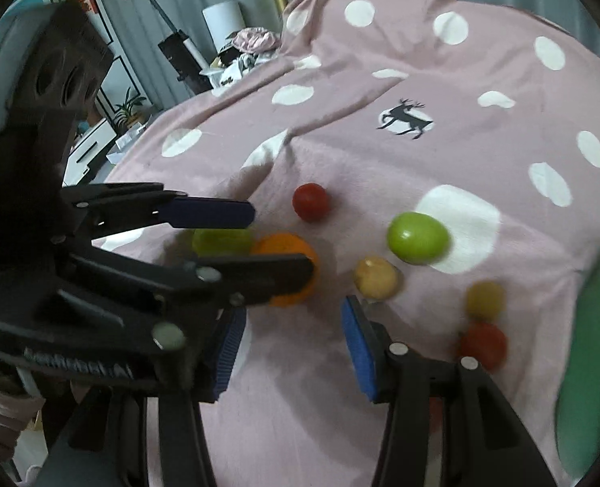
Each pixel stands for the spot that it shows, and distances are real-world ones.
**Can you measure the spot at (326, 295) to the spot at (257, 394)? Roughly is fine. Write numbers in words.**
eight centimetres

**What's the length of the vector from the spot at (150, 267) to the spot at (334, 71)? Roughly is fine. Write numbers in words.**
forty-six centimetres

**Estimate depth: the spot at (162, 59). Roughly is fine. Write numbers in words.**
one hundred twenty-seven centimetres

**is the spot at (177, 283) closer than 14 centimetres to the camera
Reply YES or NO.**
YES

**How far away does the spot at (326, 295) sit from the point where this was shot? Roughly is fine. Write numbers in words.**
sixteen centimetres

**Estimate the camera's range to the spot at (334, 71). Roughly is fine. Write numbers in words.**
thirty-seven centimetres

